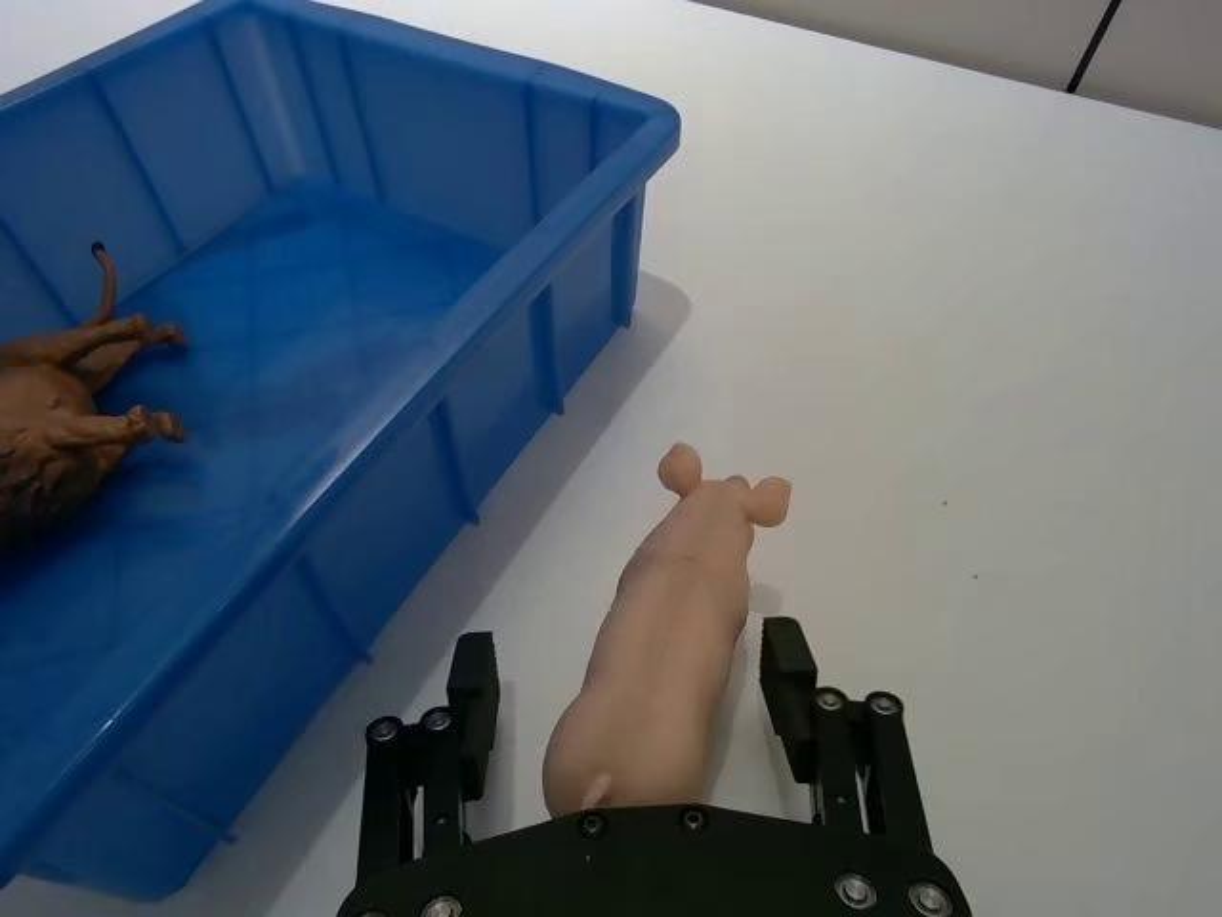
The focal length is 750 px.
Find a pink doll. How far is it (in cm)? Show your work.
Pixel: (669, 593)
Opposite edges: (602, 623), (730, 668)
Apparent size = sqrt((730 - 602)^2 + (668 - 623)^2) = 136 px
True size: about 2.7 cm
Depth = focal length * true size / apparent size = 750 * 2.7 / 136 = 14.9 cm
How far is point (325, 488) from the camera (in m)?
0.140
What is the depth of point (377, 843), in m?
0.126
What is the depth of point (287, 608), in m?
0.150
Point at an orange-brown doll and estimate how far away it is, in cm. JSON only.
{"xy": [56, 440], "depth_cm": 19.0}
